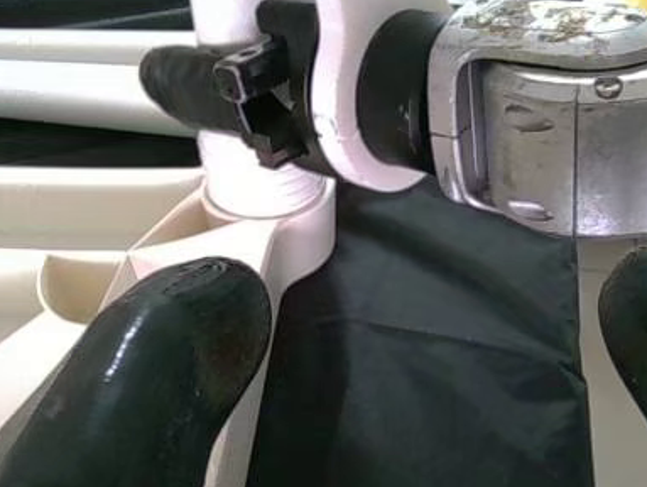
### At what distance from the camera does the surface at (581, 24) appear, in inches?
The camera is separated from the surface at (581, 24) by 6.2 in.

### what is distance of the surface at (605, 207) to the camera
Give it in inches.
Seen from the camera, the surface at (605, 207) lies at a depth of 6.3 in.

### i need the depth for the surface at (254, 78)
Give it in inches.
The surface at (254, 78) has a depth from the camera of 7.3 in.

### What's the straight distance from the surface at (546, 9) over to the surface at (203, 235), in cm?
The real-world distance between the surface at (546, 9) and the surface at (203, 235) is approximately 17.2 cm.

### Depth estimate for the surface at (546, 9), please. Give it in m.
The surface at (546, 9) has a depth from the camera of 0.164 m.

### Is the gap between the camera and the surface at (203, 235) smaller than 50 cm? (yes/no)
Yes

